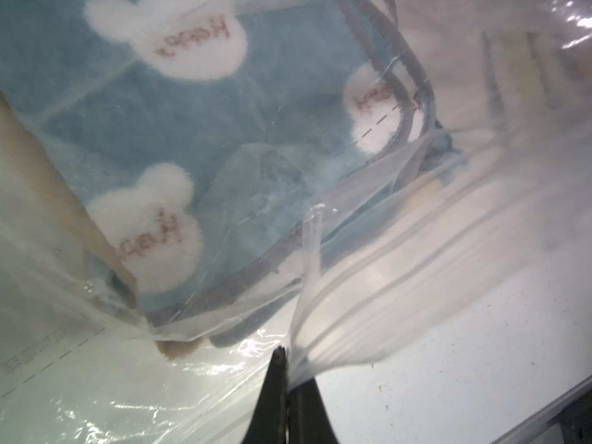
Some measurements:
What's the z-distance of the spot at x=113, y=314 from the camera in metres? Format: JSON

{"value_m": 0.149}

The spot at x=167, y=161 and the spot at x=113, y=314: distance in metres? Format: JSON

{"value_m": 0.093}

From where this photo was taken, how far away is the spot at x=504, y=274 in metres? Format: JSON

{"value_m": 0.255}

